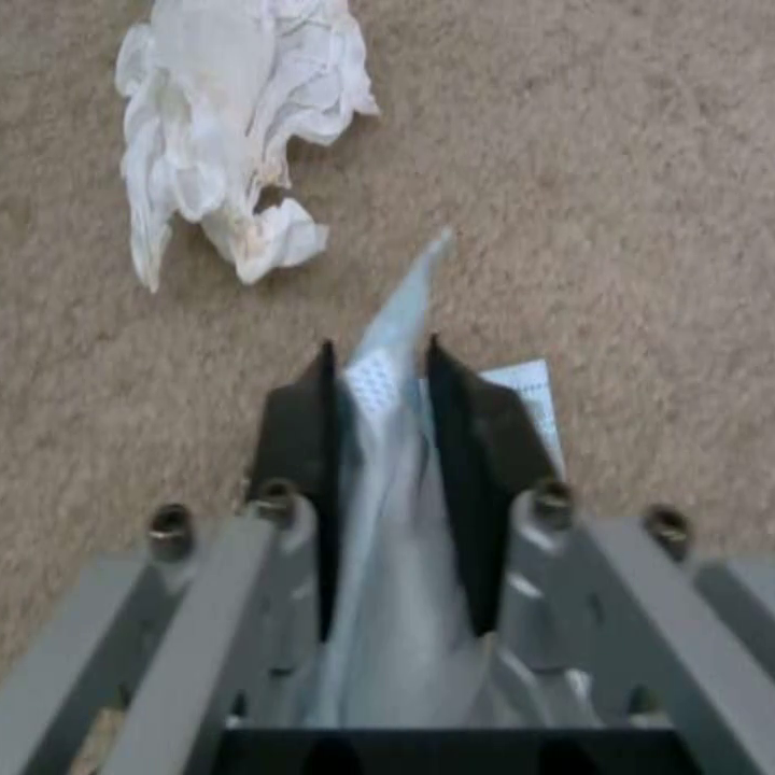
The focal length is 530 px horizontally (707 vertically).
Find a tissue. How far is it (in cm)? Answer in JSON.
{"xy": [225, 79], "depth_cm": 16.9}
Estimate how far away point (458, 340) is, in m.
0.143
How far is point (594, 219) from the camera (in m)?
0.157
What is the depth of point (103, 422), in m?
0.141
